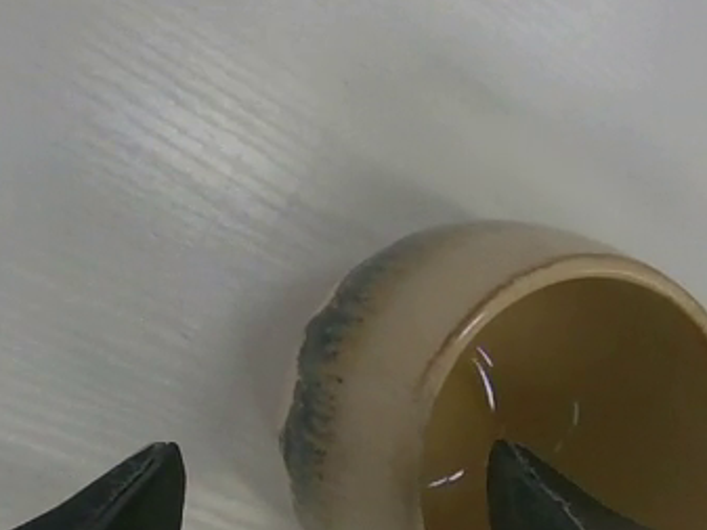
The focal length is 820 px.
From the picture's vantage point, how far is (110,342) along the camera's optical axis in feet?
0.697

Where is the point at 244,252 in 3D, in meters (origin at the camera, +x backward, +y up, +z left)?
(-0.226, 0.003, 0.030)

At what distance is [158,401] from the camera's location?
8.53 inches

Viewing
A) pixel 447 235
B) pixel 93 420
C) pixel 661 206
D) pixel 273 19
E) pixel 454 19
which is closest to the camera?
pixel 447 235

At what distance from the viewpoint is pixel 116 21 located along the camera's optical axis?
215 millimetres

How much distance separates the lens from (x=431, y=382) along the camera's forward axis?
0.494 feet

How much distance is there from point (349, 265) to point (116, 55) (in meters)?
0.083

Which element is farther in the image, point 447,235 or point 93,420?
point 93,420

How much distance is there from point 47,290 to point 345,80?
0.100 metres

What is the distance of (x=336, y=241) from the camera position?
236 mm

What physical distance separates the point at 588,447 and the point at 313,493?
0.079 metres

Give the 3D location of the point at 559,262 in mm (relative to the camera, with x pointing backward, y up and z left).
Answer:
(-161, 0, -40)

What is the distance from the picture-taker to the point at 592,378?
0.685 feet

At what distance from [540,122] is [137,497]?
0.190m

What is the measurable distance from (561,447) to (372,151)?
0.098 m

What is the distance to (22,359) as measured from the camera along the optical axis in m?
0.204

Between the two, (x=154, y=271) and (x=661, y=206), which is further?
(x=661, y=206)

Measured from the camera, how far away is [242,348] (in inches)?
8.88

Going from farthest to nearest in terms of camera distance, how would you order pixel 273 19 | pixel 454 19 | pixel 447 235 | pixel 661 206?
pixel 661 206 → pixel 454 19 → pixel 273 19 → pixel 447 235

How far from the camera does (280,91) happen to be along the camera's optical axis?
0.758ft

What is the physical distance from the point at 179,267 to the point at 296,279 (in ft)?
0.109

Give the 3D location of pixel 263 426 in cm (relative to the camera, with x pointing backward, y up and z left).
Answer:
(-22.7, -4.6, 2.6)

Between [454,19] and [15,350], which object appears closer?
[15,350]
